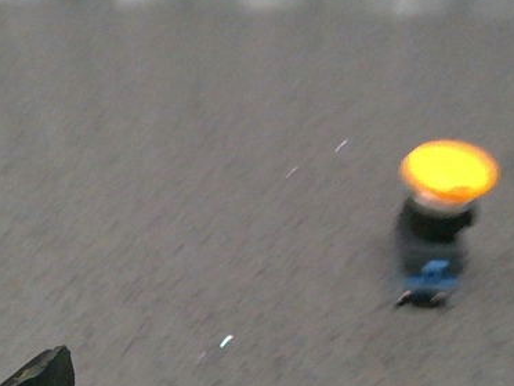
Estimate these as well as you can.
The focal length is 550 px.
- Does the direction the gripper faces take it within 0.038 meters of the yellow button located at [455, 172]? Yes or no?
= no
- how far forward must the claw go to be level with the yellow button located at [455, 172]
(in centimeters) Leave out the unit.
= 15.1
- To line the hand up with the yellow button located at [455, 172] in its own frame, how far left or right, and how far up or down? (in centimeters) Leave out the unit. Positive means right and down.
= 8.7, 2.6
